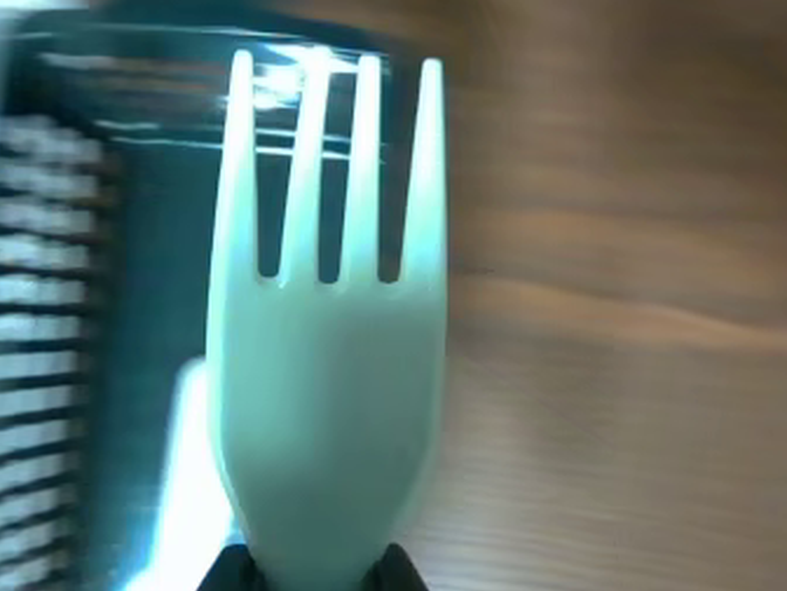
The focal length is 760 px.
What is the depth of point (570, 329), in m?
0.269
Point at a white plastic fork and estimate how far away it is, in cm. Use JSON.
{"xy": [326, 350], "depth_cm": 8.4}
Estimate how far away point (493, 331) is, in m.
0.273
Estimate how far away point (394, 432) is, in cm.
8.4
